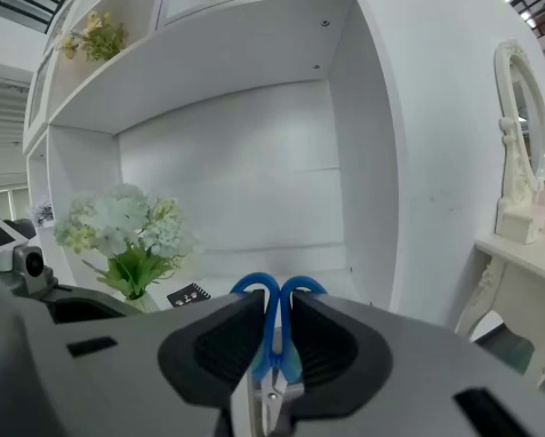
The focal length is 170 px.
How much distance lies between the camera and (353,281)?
0.366m

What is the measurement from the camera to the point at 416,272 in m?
0.426

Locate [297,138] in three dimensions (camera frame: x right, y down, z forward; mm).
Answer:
(61, -194, 393)

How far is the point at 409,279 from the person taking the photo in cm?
43.3

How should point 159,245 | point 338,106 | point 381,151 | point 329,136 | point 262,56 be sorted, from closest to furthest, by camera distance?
point 159,245 → point 381,151 → point 262,56 → point 338,106 → point 329,136

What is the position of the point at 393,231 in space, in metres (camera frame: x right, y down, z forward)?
(0.146, 0.018, 0.182)

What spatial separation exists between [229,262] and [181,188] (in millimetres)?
253

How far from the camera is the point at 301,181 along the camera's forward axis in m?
0.416

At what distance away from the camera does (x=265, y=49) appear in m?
0.230

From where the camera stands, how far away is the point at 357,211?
0.314 meters

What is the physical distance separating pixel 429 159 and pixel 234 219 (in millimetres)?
558

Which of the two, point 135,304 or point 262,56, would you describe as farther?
point 262,56

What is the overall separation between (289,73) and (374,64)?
0.796 ft

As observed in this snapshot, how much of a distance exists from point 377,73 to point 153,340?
10.99 inches

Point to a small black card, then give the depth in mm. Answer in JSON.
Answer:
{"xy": [189, 295], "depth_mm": 376}

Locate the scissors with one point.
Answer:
(271, 347)

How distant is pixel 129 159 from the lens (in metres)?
0.466

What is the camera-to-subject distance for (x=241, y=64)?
10.55 inches

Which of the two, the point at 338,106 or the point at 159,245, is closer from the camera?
the point at 159,245
